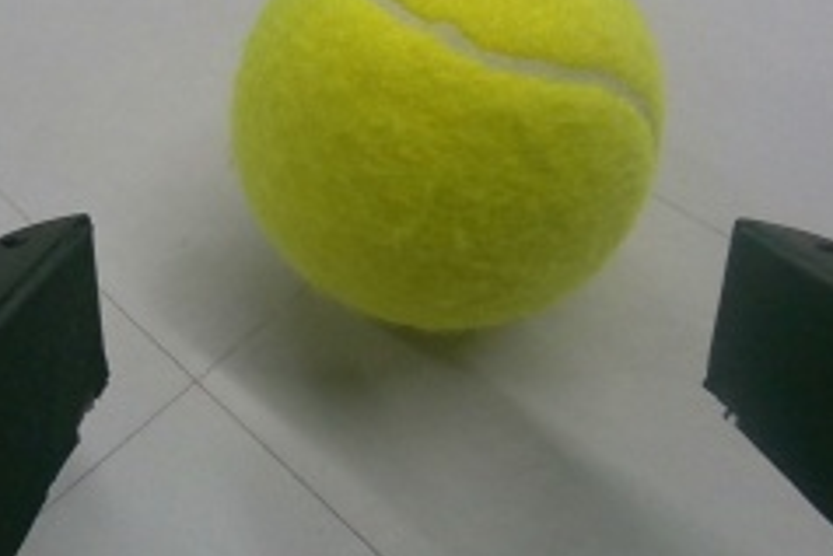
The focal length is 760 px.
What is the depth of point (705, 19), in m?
0.198
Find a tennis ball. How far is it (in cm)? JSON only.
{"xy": [453, 96], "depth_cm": 9.3}
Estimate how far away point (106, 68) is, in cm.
18.5
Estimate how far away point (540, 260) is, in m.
0.102
